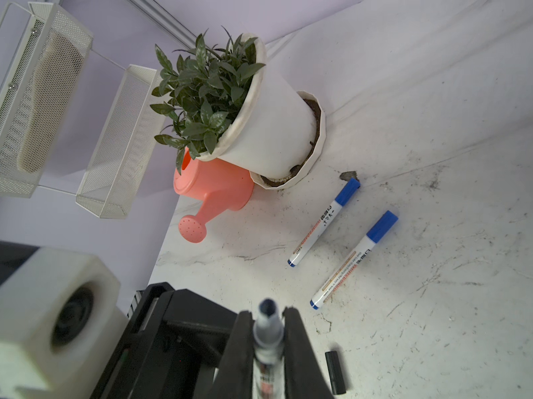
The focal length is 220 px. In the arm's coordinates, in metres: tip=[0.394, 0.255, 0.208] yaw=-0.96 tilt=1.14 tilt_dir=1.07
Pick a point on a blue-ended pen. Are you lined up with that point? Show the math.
Blue-ended pen: pixel (324, 220)
Spot straight below the gripper: (402, 323)
Gap right in the image ≈ -0.057 m
Gap up in the image ≈ 0.107 m
Image right, in the arm's axes = (cos(yaw), sin(yaw)) = (cos(-0.96), sin(-0.96)) = (0.574, -0.819)
Image up, in the arm's axes = (-sin(yaw), cos(yaw)) = (0.819, 0.574)
Move = gap right × image right + gap up × image up = -0.057 × (0.574, -0.819) + 0.107 × (0.819, 0.574) = (0.055, 0.108) m
New position = tip + move = (0.394, 0.255) + (0.055, 0.108) = (0.449, 0.363) m
Length of the move = √(0.055² + 0.108²) = 0.121 m
Lined up (within 0.02 m)? 0.121 ≥ 0.02, so no
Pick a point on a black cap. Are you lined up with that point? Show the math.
Black cap: pixel (337, 385)
Spot straight below the gripper: (402, 323)
Gap right in the image ≈ -0.071 m
Gap up in the image ≈ -0.053 m
Image right, in the arm's axes = (cos(yaw), sin(yaw)) = (cos(-0.96), sin(-0.96)) = (0.574, -0.819)
Image up, in the arm's axes = (-sin(yaw), cos(yaw)) = (0.819, 0.574)
Move = gap right × image right + gap up × image up = -0.071 × (0.574, -0.819) + (-0.053) × (0.819, 0.574) = (-0.084, 0.028) m
New position = tip + move = (0.394, 0.255) + (-0.084, 0.028) = (0.310, 0.283) m
Length of the move = √((-0.084)² + 0.028²) = 0.089 m
Lined up (within 0.02 m)? 0.089 ≥ 0.02, so no
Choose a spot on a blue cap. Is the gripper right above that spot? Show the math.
Blue cap: pixel (353, 183)
Spot straight below the gripper: (402, 323)
Gap right in the image ≈ -0.012 m
Gap up in the image ≈ 0.139 m
Image right, in the arm's axes = (cos(yaw), sin(yaw)) = (cos(-0.96), sin(-0.96)) = (0.574, -0.819)
Image up, in the arm's axes = (-sin(yaw), cos(yaw)) = (0.819, 0.574)
Move = gap right × image right + gap up × image up = -0.012 × (0.574, -0.819) + 0.139 × (0.819, 0.574) = (0.107, 0.090) m
New position = tip + move = (0.394, 0.255) + (0.107, 0.090) = (0.501, 0.345) m
Length of the move = √(0.107² + 0.090²) = 0.140 m
Lined up (within 0.02 m)? 0.140 ≥ 0.02, so no
